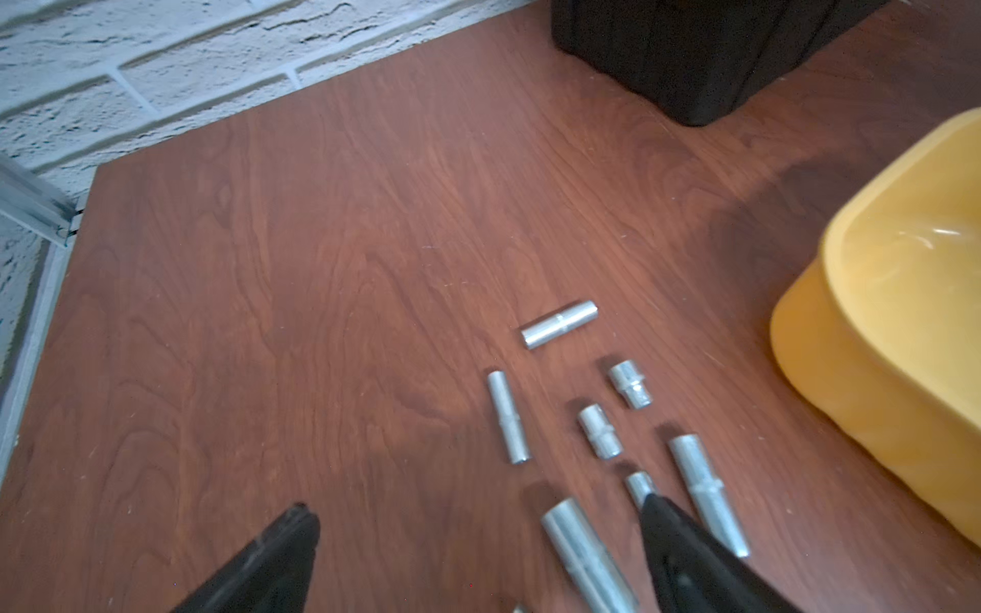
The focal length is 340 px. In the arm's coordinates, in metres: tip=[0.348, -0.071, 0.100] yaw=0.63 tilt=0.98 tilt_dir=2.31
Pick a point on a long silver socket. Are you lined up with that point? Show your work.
Long silver socket: pixel (587, 560)
Going straight down, the gripper lands at: (512, 510)
Offset right in the image ≈ 0.034 m
Offset up in the image ≈ -0.018 m
Image right, in the arm's axes = (cos(yaw), sin(yaw)) = (cos(0.63), sin(0.63)) = (0.808, 0.589)
Image up, in the arm's axes = (-sin(yaw), cos(yaw)) = (-0.589, 0.808)
Move = offset right × image right + offset up × image up = 0.034 × (0.808, 0.589) + (-0.018) × (-0.589, 0.808) = (0.038, 0.005) m
Goal = tip + move = (0.348, -0.071) + (0.038, 0.005) = (0.386, -0.066) m
Length of the move = √(0.038² + 0.005²) = 0.038 m
Lined up (within 0.02 m)? 0.038 ≥ 0.02, so no
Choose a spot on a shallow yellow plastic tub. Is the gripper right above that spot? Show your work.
Shallow yellow plastic tub: pixel (860, 313)
Going straight down, the gripper lands at: (512, 510)
Offset right in the image ≈ 0.135 m
Offset up in the image ≈ 0.058 m
Image right, in the arm's axes = (cos(yaw), sin(yaw)) = (cos(0.63), sin(0.63)) = (0.808, 0.589)
Image up, in the arm's axes = (-sin(yaw), cos(yaw)) = (-0.589, 0.808)
Move = offset right × image right + offset up × image up = 0.135 × (0.808, 0.589) + 0.058 × (-0.589, 0.808) = (0.075, 0.126) m
Goal = tip + move = (0.348, -0.071) + (0.075, 0.126) = (0.423, 0.055) m
Length of the move = √(0.075² + 0.126²) = 0.147 m
Lined up (within 0.02 m)? 0.147 ≥ 0.02, so no
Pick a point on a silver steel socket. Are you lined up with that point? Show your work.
Silver steel socket: pixel (594, 422)
Going straight down, the gripper lands at: (512, 510)
Offset right in the image ≈ 0.045 m
Offset up in the image ≈ 0.036 m
Image right, in the arm's axes = (cos(yaw), sin(yaw)) = (cos(0.63), sin(0.63)) = (0.808, 0.589)
Image up, in the arm's axes = (-sin(yaw), cos(yaw)) = (-0.589, 0.808)
Move = offset right × image right + offset up × image up = 0.045 × (0.808, 0.589) + 0.036 × (-0.589, 0.808) = (0.015, 0.056) m
Goal = tip + move = (0.348, -0.071) + (0.015, 0.056) = (0.363, -0.015) m
Length of the move = √(0.015² + 0.056²) = 0.058 m
Lined up (within 0.02 m)? 0.058 ≥ 0.02, so no
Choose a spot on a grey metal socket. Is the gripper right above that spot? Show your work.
Grey metal socket: pixel (563, 322)
Going straight down, the gripper lands at: (512, 510)
Offset right in the image ≈ 0.035 m
Offset up in the image ≈ 0.091 m
Image right, in the arm's axes = (cos(yaw), sin(yaw)) = (cos(0.63), sin(0.63)) = (0.808, 0.589)
Image up, in the arm's axes = (-sin(yaw), cos(yaw)) = (-0.589, 0.808)
Move = offset right × image right + offset up × image up = 0.035 × (0.808, 0.589) + 0.091 × (-0.589, 0.808) = (-0.025, 0.094) m
Goal = tip + move = (0.348, -0.071) + (-0.025, 0.094) = (0.323, 0.023) m
Length of the move = √((-0.025)² + 0.094²) = 0.097 m
Lined up (within 0.02 m)? 0.097 ≥ 0.02, so no
